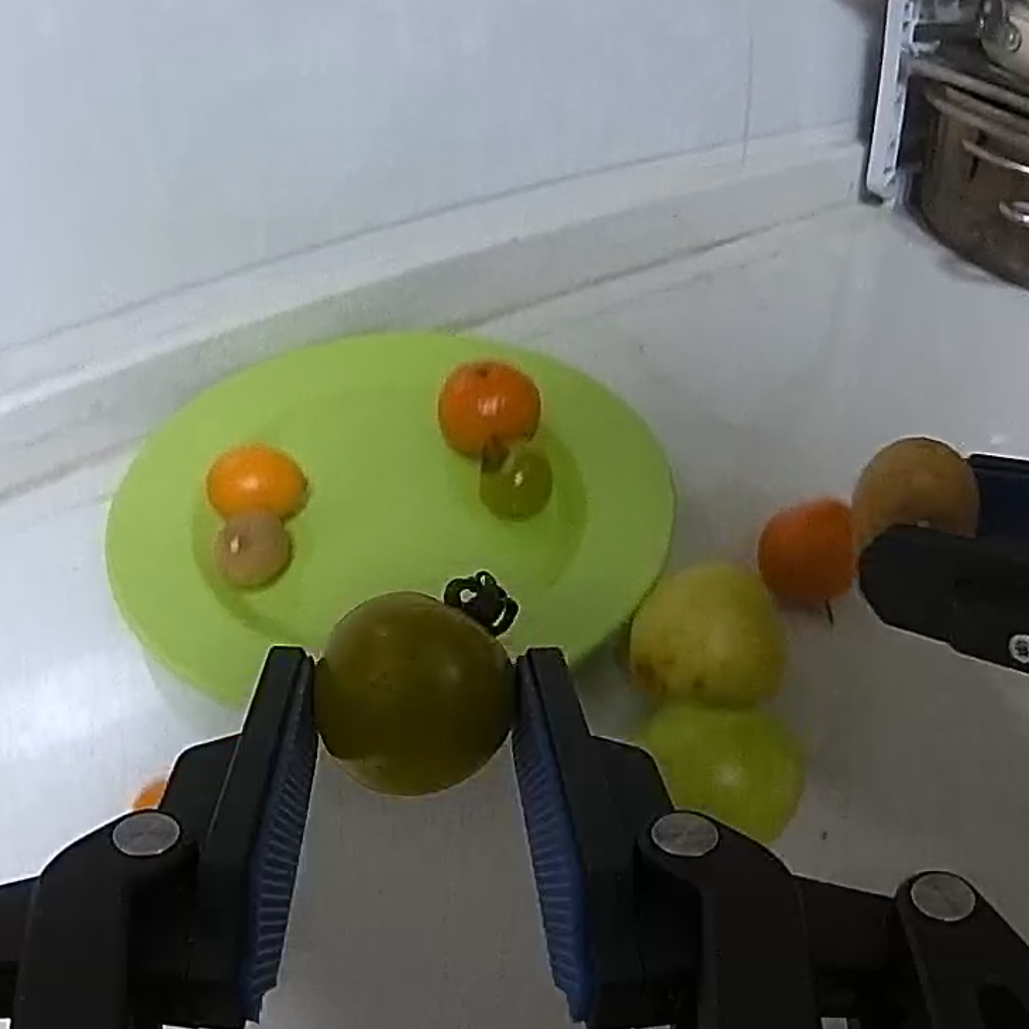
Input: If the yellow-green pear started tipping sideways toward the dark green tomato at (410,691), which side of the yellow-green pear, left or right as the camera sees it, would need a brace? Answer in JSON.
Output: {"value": "left"}
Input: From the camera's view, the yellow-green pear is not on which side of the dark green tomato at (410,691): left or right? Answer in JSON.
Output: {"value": "left"}
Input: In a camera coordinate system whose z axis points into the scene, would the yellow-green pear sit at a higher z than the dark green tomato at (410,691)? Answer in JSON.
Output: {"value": "yes"}
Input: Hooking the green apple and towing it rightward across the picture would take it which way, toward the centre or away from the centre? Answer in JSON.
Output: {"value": "away from the centre"}
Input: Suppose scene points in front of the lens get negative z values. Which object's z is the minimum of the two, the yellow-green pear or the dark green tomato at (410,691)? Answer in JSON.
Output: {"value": "the yellow-green pear"}
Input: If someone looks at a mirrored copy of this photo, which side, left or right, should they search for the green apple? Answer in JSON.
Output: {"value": "left"}
